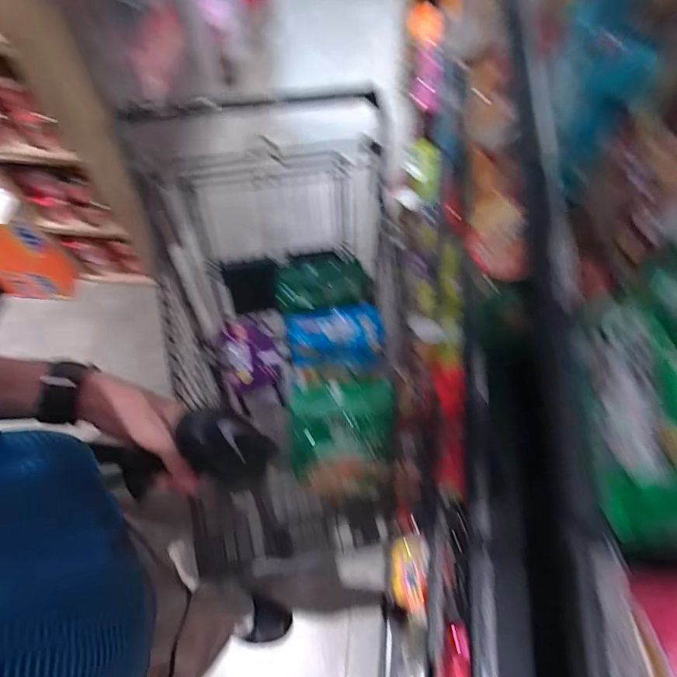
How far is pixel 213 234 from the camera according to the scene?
1.71 m

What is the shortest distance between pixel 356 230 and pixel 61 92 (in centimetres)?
98.3

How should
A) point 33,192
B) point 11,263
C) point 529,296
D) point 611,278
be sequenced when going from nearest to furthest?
point 611,278
point 529,296
point 33,192
point 11,263

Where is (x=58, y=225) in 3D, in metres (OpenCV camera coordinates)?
(-0.893, -0.360, 1.410)

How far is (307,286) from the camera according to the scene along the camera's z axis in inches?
35.70

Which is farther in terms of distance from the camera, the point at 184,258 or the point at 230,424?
the point at 184,258

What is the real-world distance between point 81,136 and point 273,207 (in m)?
0.65

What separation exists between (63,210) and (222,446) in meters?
1.29

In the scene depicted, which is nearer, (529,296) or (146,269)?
(529,296)

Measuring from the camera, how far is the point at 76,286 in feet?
5.31

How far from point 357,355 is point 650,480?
58.8 cm

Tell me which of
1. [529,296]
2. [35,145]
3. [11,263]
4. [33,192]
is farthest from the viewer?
[11,263]

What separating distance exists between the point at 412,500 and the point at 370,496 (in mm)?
120

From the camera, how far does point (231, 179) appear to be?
2.812ft

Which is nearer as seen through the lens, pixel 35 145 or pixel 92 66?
pixel 35 145

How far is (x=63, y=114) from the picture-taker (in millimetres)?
1060

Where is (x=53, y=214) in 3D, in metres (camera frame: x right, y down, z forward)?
(-0.885, -0.385, 1.375)

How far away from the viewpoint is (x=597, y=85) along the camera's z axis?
44.9 centimetres

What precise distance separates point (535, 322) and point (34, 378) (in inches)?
24.63

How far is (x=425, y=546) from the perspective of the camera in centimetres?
99.4

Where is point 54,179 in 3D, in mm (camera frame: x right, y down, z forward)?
(-803, -449, 1250)

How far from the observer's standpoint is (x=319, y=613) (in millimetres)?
1248

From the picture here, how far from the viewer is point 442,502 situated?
0.94 m
